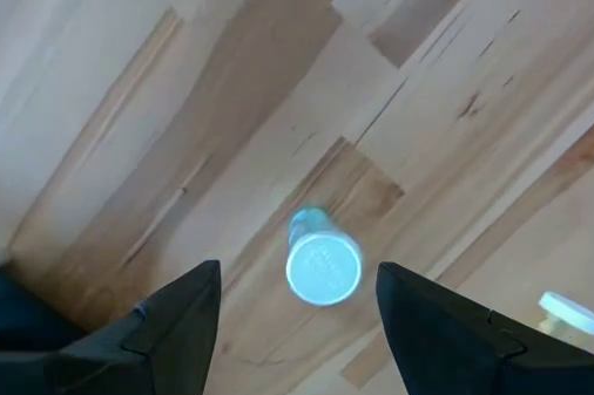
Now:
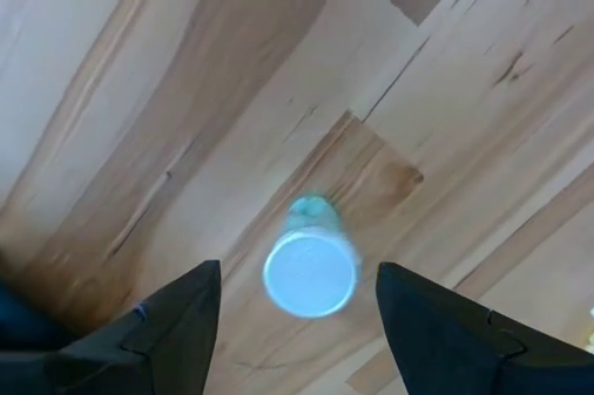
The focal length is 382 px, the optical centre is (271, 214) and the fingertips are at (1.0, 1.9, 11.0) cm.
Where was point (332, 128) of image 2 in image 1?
[328, 151]
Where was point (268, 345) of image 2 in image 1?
[270, 342]
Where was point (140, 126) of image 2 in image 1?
[159, 147]
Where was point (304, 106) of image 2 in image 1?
[305, 132]
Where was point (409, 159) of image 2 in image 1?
[392, 178]
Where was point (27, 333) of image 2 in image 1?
[46, 337]
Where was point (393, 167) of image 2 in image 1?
[379, 184]
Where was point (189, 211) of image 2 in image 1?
[201, 224]
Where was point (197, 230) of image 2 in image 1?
[208, 241]
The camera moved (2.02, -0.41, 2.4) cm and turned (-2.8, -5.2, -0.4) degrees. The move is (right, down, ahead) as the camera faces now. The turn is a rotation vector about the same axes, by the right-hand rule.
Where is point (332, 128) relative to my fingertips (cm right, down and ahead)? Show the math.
Same point in image 1: (328, 151)
Lens distortion: small
Corrected for the turn = (328, 151) rotated by (2.8, 5.2, 0.4) degrees = (365, 131)
Disparity in x = 365 - 332 = 33 px
Pixels from centre = 365 - 271 = 94 px
Depth = (focal length * move right - pixels from centre * move ahead) / disparity = (382 * 2.02 - 94 * 2.4) / 33 = (771.64 - 225.6) / 33 = 546.04 / 33 = 16.5 cm
Right of the camera = (x - centre x) * depth / focal length = (332 - 271) * 16.5 / 382 = 2.6 cm
Down from the camera = (y - centre y) * depth / focal length = (128 - 214) * 16.5 / 382 = -3.7 cm
From the fingertips = (right, down, depth) - fingertips = (2.6, -3.7, 16.5) - (1.0, 1.9, 11.0) = (1.6, -5.6, 5.5) cm
If I closed now, would that point be between the fingertips? no
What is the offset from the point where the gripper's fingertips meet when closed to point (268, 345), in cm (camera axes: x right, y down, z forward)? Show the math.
Same point in image 1: (270, 342)
Lens distortion: small
Corrected for the turn = (270, 342) rotated by (2.8, 5.2, 0.4) degrees = (304, 322)
Disparity in x = 304 - 268 = 36 px
Pixels from centre = 304 - 271 = 33 px
Depth = (focal length * move right - pixels from centre * move ahead) / disparity = (382 * 2.02 - 33 * 2.4) / 36 = (771.64 - 79.2) / 36 = 692.44 / 36 = 19.2 cm
Right of the camera = (x - centre x) * depth / focal length = (268 - 271) * 19.2 / 382 = -0.2 cm
Down from the camera = (y - centre y) * depth / focal length = (345 - 214) * 19.2 / 382 = 6.6 cm
From the fingertips = (right, down, depth) - fingertips = (-0.2, 6.6, 19.2) - (1.0, 1.9, 11.0) = (-1.2, 4.7, 8.2) cm
If I closed now, would that point be between the fingertips? no
